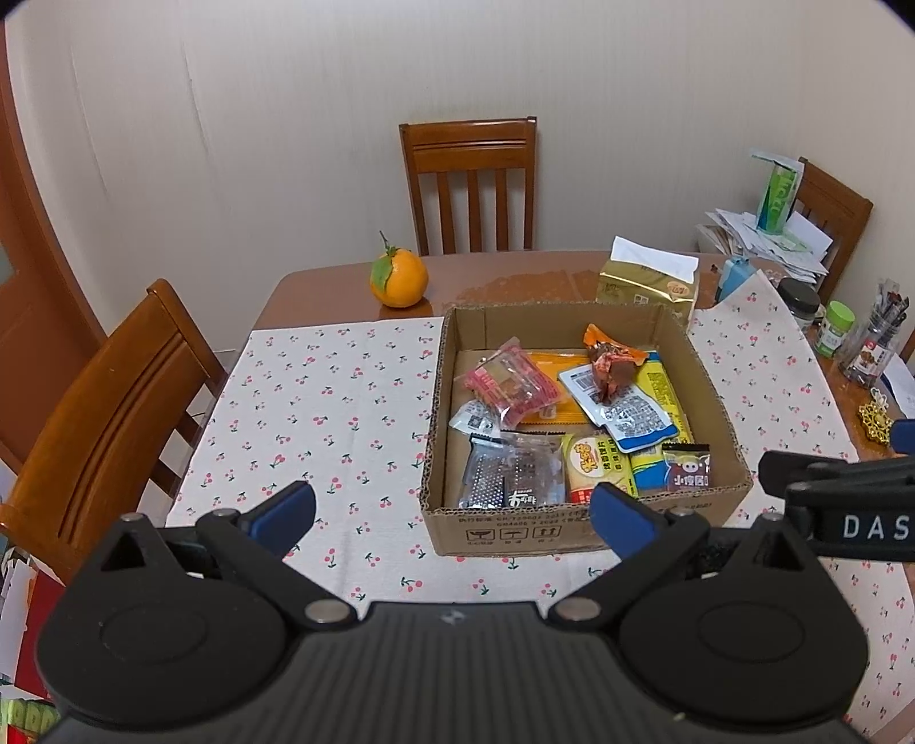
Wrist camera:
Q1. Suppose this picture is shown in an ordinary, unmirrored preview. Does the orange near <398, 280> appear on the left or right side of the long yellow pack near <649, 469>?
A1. left

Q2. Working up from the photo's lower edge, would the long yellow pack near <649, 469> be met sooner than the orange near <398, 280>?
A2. yes

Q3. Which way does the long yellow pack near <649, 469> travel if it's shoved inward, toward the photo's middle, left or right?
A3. left

